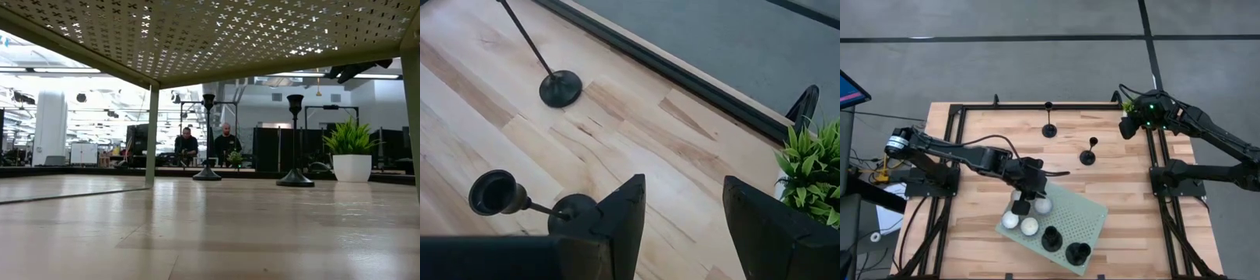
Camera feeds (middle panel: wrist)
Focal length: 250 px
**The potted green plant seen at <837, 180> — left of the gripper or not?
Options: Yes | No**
No

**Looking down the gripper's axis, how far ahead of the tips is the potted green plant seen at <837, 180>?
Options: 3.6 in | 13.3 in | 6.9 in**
3.6 in

